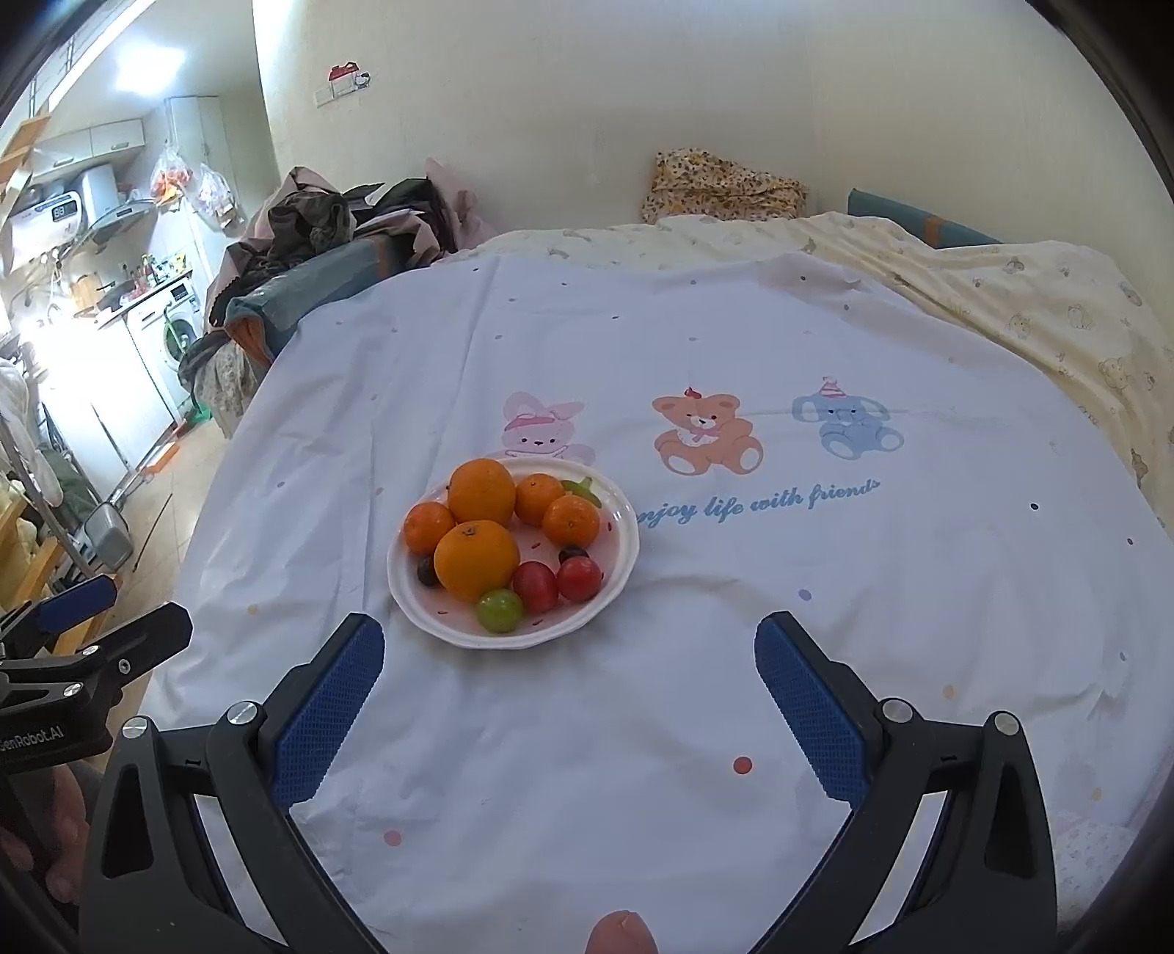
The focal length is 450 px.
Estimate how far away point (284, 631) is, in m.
0.291
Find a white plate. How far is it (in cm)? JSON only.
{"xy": [620, 580], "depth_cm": 30.5}
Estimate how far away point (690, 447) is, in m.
0.417
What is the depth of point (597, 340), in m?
0.593
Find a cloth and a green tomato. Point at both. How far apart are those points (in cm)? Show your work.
Cloth: at (807, 587), depth ≈ 28.6 cm
Green tomato: at (499, 609), depth ≈ 29.4 cm
Offset across the image ≈ 21.8 cm
Depth offset = 29.4 - 28.6 = 0.8 cm
Distance = √(offset across the image² + depth offset²) = √(21.8² + 0.8²) = 21.8 cm
